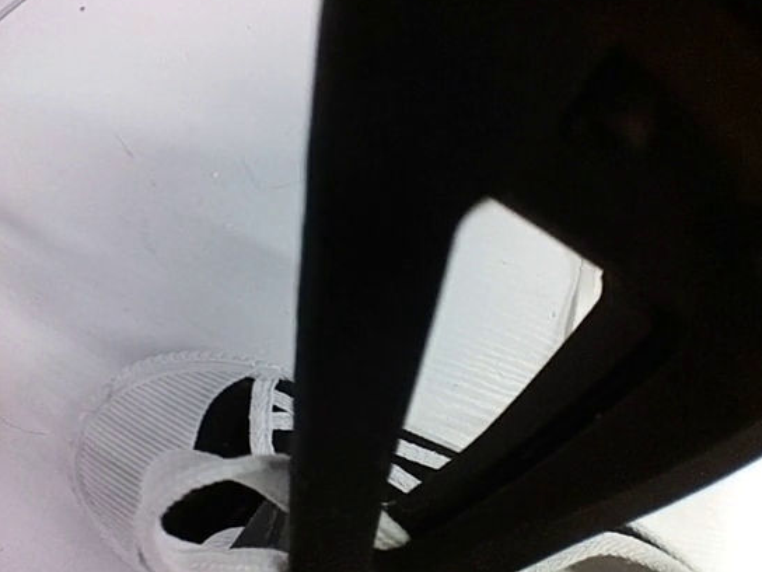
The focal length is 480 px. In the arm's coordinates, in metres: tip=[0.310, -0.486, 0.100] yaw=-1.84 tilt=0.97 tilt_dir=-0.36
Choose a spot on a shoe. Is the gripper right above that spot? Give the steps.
Shoe: pixel (185, 439)
Going straight down, the gripper lands at: (369, 514)
Error right in the image ≈ -0.054 m
Error up in the image ≈ 0.022 m
Image right, in the arm's axes = (cos(yaw), sin(yaw)) = (cos(-1.84), sin(-1.84)) = (-0.266, -0.964)
Image up, in the arm's axes = (-sin(yaw), cos(yaw)) = (0.964, -0.266)
Move = error right × image right + error up × image up = -0.054 × (-0.266, -0.964) + 0.022 × (0.964, -0.266) = (0.036, 0.046) m
Goal = tip + move = (0.310, -0.486) + (0.036, 0.046) = (0.346, -0.440) m
Distance to move = √(0.036² + 0.046²) = 0.058 m
Lined up (within 0.02 m)? 0.058 ≥ 0.02, so no
